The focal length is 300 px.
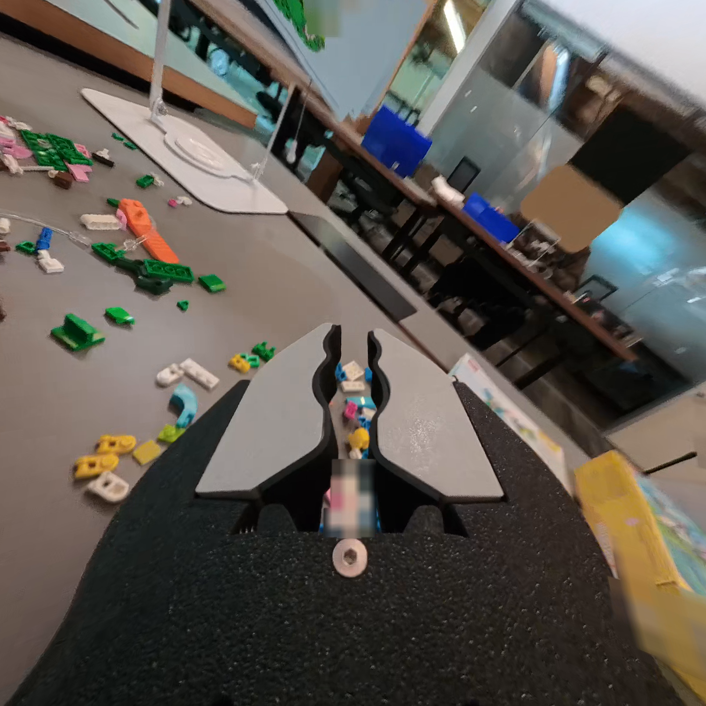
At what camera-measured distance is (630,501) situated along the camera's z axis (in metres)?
0.321

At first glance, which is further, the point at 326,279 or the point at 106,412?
the point at 326,279

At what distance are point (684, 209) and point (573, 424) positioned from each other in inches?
84.51

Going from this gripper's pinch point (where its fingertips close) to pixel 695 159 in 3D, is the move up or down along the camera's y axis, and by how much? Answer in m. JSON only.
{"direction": "up", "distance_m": 1.632}

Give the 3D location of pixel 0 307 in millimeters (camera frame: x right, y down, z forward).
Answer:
(-179, -23, 151)

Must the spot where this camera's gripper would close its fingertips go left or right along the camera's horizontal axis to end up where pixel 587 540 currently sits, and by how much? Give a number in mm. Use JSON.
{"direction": "right", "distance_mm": 44}

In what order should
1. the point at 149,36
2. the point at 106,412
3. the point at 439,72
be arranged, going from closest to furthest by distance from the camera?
the point at 106,412 < the point at 149,36 < the point at 439,72

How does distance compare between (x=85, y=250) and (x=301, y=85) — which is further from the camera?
(x=301, y=85)

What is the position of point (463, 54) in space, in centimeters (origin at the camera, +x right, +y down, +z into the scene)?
(112.0, -303.0, 301.1)

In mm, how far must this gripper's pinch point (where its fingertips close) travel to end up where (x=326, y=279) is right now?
263

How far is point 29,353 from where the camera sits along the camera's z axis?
0.481ft

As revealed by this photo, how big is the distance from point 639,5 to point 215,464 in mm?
4323

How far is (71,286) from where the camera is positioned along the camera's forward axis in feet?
0.597

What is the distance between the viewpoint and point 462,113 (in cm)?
321.0

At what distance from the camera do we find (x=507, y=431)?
0.078m

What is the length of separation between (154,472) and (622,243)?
4011 mm

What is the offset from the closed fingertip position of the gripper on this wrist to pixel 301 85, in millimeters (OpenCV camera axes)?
(-61, -304, 204)

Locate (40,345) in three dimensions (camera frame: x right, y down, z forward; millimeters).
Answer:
(-160, -4, 152)

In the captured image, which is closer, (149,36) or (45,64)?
(45,64)

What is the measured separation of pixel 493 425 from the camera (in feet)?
0.260

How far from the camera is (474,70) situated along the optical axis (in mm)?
3054

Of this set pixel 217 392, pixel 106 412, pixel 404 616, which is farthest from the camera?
pixel 217 392

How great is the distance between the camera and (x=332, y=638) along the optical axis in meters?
0.041

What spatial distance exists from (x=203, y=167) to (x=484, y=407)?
45.5cm

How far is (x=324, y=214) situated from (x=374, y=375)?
0.550 m

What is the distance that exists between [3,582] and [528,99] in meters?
4.290

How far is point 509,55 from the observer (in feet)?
9.586
